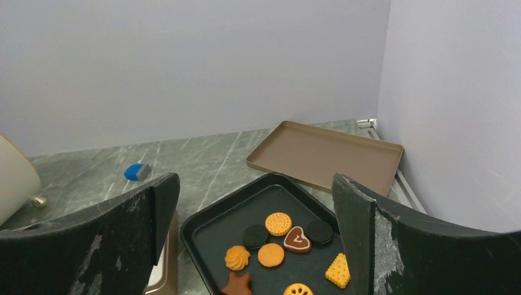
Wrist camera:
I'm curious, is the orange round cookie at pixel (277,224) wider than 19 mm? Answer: Yes
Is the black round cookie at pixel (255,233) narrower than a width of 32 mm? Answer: No
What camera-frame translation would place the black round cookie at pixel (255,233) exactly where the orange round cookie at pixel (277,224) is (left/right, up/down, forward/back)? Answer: Right: 39 mm / up: 14 mm / forward: 11 mm
